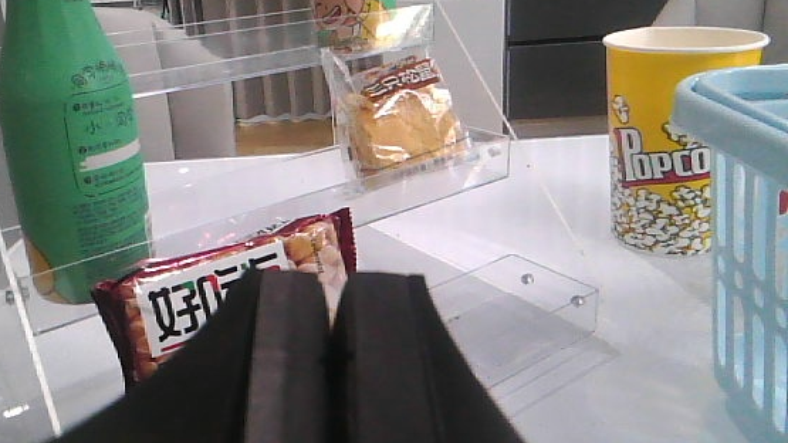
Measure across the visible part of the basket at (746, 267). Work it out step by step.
Real span ≈ 19.2 cm
Edge pixels: (729, 68), (729, 409)
Span in pixels = 409 - 68 = 341 px
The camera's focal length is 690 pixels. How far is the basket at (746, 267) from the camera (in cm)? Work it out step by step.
Depth = focal length × real span / span in pixels = 690 × 19.2 / 341 = 38.9 cm
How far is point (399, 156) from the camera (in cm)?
47.3
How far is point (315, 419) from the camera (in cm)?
8.1
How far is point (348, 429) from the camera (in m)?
0.077
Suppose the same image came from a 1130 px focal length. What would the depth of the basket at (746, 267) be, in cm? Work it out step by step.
Depth = focal length × real span / span in pixels = 1130 × 19.2 / 341 = 63.6 cm
